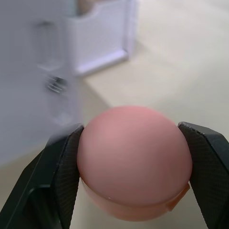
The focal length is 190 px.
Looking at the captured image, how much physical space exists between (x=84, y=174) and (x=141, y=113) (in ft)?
0.13

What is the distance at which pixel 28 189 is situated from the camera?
0.06 m

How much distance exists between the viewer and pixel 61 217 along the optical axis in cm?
6.3

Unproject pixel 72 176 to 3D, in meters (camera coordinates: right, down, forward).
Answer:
(-0.017, 0.025, 0.074)

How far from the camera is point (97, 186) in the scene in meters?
0.07

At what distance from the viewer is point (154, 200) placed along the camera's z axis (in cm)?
6.6

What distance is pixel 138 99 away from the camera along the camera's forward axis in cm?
17.4

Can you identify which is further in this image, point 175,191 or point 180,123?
point 180,123

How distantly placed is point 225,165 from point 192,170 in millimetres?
22

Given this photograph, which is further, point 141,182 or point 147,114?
point 147,114

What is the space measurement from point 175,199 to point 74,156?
44 mm

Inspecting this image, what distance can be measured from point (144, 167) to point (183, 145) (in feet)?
0.07

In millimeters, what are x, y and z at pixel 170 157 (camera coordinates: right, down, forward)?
(23, 17, 76)

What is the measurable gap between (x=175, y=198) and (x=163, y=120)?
1.34 inches

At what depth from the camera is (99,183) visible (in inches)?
2.76

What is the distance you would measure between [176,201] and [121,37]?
7.12 inches

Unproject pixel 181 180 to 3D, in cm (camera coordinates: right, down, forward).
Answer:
(2.6, 2.6, 7.2)

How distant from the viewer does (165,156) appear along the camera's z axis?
0.246ft

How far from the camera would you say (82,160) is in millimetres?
78

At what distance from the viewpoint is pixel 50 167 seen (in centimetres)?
6.1

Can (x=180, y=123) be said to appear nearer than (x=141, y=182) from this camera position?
No
